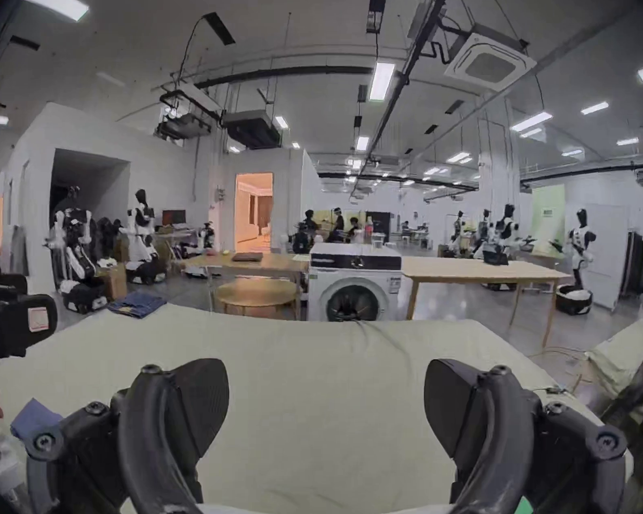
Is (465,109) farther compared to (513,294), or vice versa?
(465,109)

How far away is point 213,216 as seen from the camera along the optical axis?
19.322ft

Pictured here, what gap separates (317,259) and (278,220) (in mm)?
5215

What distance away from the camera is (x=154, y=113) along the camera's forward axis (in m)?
4.192

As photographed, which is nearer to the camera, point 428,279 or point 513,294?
point 428,279

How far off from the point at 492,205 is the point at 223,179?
7654 millimetres

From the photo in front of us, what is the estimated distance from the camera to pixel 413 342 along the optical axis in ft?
2.756

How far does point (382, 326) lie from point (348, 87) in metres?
7.169

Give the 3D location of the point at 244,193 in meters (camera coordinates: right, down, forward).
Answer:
(-2.366, -1.952, 6.697)

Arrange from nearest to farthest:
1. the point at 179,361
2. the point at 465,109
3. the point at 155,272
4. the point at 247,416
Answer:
the point at 247,416, the point at 179,361, the point at 155,272, the point at 465,109

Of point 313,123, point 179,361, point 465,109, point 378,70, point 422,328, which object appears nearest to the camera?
point 179,361

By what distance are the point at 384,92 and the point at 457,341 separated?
4186mm

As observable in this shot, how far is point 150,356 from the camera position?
61.4 centimetres

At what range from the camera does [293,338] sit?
2.943 ft

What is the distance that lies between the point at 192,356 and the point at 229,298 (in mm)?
1047

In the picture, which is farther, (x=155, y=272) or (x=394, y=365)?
(x=155, y=272)

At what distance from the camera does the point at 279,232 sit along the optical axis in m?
6.430

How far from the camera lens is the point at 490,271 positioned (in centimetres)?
148.1

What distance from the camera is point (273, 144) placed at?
592.6 centimetres

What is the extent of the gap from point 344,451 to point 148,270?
3.825 metres

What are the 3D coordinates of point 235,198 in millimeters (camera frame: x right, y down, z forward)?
(-2536, -1734, 6362)

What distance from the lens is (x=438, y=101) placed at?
5.675 metres

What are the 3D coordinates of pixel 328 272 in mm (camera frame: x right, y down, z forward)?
(42, 96, 1420)
